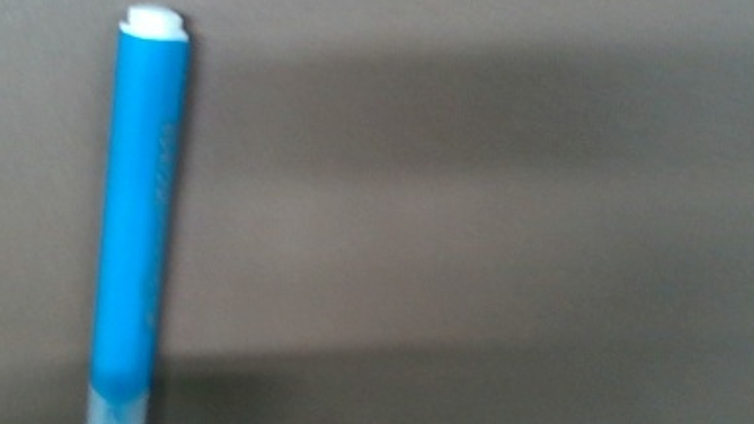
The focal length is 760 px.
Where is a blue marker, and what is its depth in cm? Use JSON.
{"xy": [151, 69], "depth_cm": 17.1}
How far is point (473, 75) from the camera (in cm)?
17.9
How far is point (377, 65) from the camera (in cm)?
17.9
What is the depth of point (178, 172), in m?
0.188
